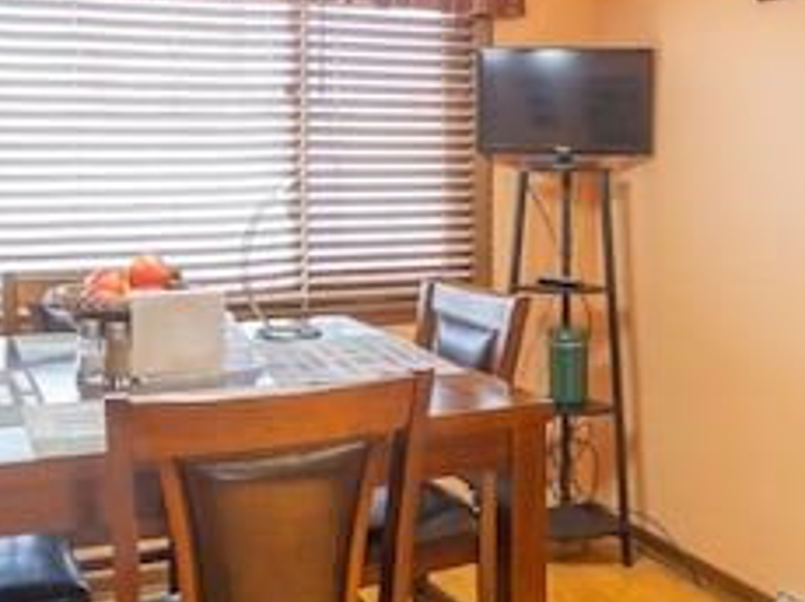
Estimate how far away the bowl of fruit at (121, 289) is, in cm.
221.7
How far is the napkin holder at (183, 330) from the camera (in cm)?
218.2
